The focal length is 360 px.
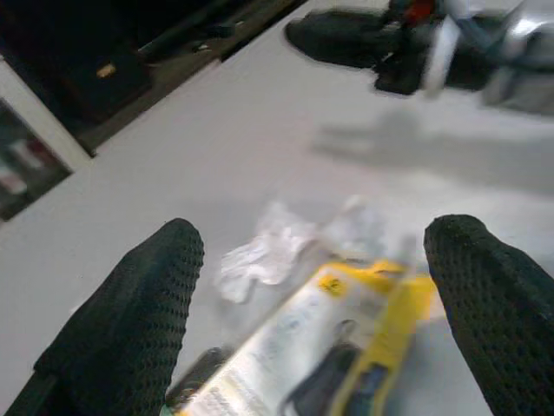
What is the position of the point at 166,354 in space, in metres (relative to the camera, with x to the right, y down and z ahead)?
(-0.023, 0.031, 0.074)

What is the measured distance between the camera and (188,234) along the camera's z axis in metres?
0.09

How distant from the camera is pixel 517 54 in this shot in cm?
20.7

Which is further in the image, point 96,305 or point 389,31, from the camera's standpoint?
point 389,31

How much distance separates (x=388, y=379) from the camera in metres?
0.21

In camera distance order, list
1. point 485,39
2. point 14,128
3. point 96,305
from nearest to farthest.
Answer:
point 96,305
point 485,39
point 14,128

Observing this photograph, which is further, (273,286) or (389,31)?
(273,286)

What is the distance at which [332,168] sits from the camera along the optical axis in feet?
1.36

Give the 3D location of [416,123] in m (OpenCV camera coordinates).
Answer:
(0.167, -0.101, 0.420)

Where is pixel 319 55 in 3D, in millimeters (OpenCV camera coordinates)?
(31, -112, 257)

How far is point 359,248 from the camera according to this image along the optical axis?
298 millimetres

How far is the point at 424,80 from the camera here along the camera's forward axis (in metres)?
0.23

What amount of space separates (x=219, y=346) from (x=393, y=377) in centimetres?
14.9

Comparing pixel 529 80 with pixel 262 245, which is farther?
pixel 262 245

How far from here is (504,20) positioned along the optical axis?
21.4 cm

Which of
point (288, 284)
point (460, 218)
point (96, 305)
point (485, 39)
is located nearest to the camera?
point (96, 305)

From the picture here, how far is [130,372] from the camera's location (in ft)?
0.20

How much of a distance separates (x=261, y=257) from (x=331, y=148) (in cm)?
17.9

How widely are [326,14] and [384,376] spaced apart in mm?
242

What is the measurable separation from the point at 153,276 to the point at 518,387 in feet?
0.23

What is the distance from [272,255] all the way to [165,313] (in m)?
0.26

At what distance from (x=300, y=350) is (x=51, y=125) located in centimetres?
99.3

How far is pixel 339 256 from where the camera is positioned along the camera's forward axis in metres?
0.30
